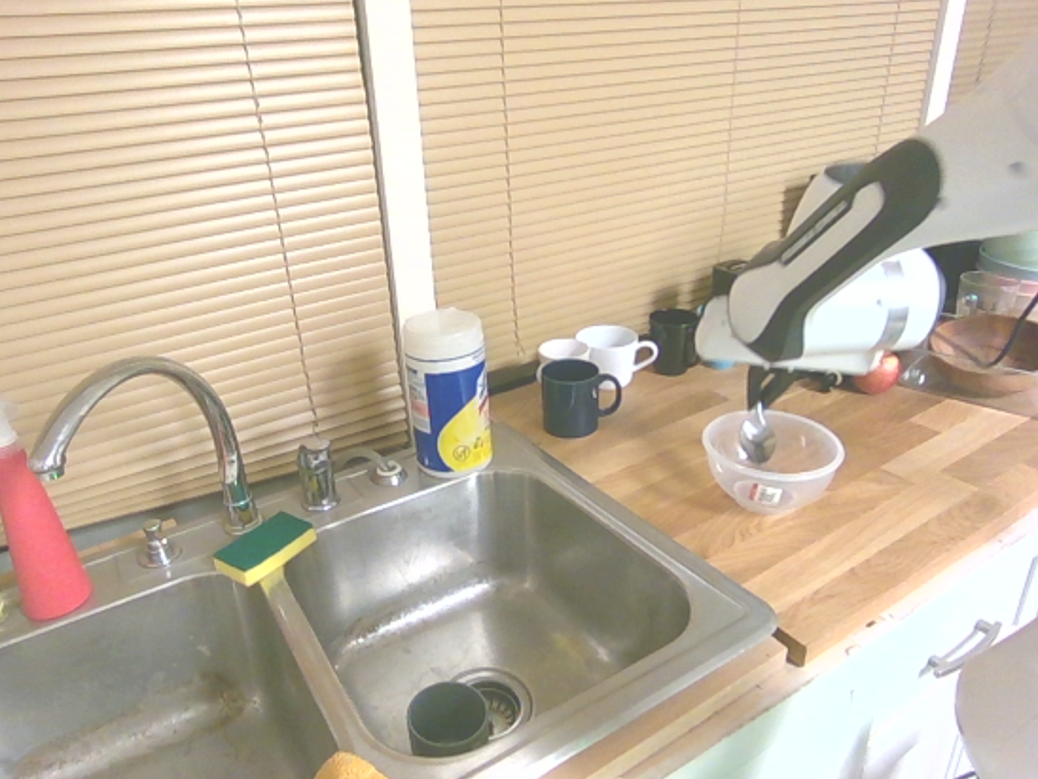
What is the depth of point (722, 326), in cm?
82.6
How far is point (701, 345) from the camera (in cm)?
85.2
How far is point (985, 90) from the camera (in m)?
0.477
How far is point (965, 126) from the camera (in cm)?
47.8
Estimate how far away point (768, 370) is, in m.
0.876
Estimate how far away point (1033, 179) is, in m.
0.450
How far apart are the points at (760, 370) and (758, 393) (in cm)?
4.1
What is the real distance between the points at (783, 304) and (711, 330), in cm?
21.0
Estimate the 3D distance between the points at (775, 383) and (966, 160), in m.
0.446
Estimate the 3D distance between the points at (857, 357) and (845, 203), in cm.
33.9
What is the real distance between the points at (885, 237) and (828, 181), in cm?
18.3
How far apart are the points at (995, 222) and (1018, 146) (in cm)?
5.2
